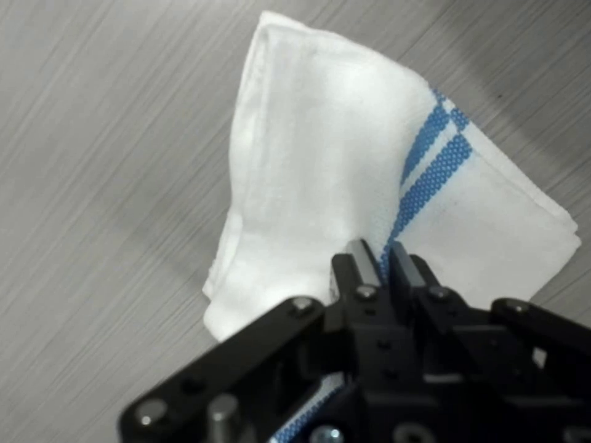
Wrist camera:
Q: Give the depth of point column 307, row 315 relative to the camera.
A: 11.7 centimetres
Q: is point column 36, row 194 more distant from the lens than point column 391, row 333
A: yes
Q: please estimate depth for point column 257, row 181
A: 17.1 centimetres
Q: How far away does point column 348, row 316 sit from the point where this was shot?
A: 11.9 centimetres
Q: Calculate the distance from point column 204, row 331 to point column 348, row 316.
A: 13.8 centimetres
Q: Taking 40 centimetres as the threshold, is point column 32, row 32 beyond it from the camera?
A: no
Q: Depth to point column 204, row 331, please.
A: 23.7 centimetres
Q: what is distance between point column 257, row 181 and point column 36, row 194
A: 11.8 centimetres
